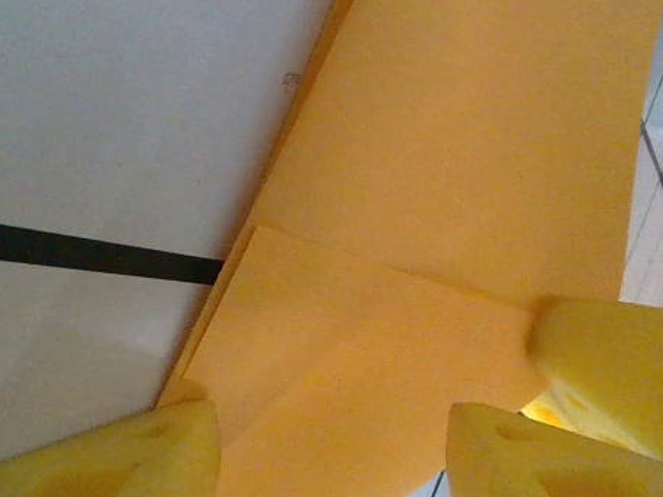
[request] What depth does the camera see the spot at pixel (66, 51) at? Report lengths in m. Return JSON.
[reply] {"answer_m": 0.059}
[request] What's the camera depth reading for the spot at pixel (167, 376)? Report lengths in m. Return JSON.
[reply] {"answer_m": 0.087}
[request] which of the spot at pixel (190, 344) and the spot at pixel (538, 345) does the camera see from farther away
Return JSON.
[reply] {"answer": "spot at pixel (538, 345)"}
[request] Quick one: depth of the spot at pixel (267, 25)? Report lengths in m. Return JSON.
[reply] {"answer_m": 0.079}
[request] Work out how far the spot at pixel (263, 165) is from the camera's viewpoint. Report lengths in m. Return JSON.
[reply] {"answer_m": 0.088}
